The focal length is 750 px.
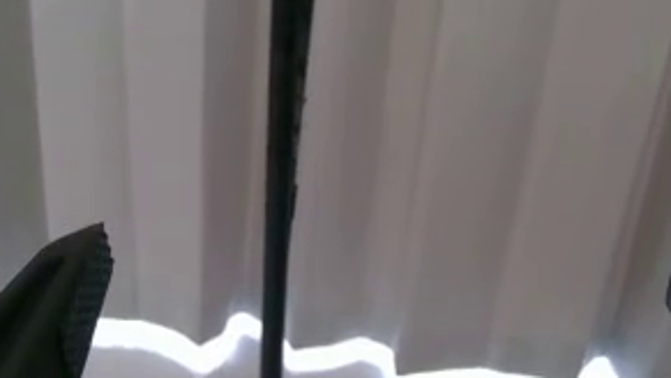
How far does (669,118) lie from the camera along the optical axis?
1092 millimetres

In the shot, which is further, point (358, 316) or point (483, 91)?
point (358, 316)

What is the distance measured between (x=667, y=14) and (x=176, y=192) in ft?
2.486

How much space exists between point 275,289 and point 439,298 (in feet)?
1.795

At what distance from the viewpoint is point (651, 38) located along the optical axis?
1.043m

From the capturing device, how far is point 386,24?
1103mm

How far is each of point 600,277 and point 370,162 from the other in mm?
407

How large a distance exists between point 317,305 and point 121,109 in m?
0.451

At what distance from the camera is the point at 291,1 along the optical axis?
60.6 centimetres

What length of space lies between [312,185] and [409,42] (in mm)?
267

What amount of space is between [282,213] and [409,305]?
22.76 inches

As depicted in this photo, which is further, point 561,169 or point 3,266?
point 3,266

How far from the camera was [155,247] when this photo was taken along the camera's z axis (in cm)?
125.5

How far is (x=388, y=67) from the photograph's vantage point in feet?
3.702

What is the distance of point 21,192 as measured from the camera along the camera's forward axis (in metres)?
1.273

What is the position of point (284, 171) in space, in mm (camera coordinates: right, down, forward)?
(-45, -14, 669)

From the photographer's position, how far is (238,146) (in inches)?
46.53

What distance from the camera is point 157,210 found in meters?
1.231

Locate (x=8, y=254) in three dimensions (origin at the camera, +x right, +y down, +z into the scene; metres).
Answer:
(-0.572, 0.116, 1.298)

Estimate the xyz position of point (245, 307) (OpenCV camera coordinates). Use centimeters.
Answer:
(-15.6, 20.9, 129.3)
